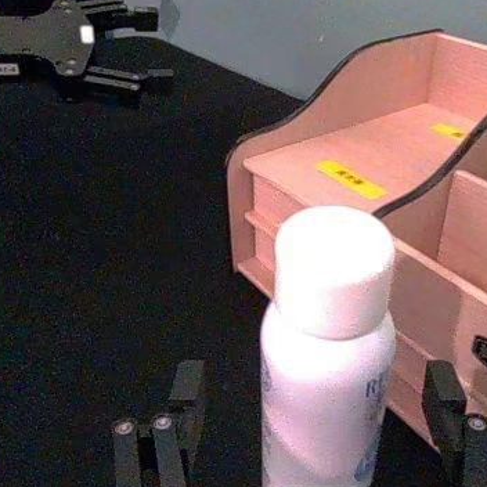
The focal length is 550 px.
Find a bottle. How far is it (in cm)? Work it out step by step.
Location: (324, 357)
Opposite edges: (260, 349), (394, 349)
Apparent span = 394 - 260 = 134 px
Real span ~ 4.1 cm
Distance from the camera = focal length * real span / apparent span = 550 * 4.1 / 134 = 16.8 cm
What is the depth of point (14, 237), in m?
0.40
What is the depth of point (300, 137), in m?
0.36
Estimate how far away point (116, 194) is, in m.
0.46
